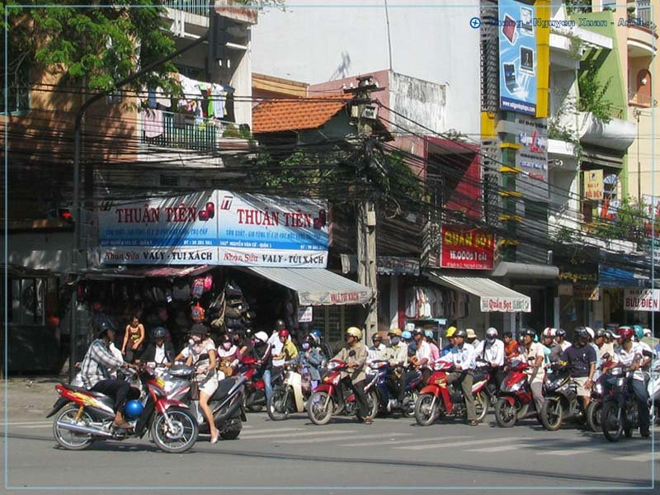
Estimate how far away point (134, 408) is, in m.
12.820
